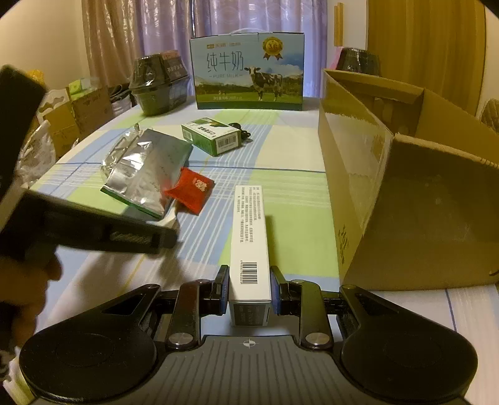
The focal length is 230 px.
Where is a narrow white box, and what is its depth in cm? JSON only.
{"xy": [250, 296], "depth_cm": 12.0}
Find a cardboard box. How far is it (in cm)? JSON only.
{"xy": [255, 69], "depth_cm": 47.1}
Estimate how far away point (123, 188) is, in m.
0.241
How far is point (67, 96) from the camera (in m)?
1.058
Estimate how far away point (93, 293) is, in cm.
17.6
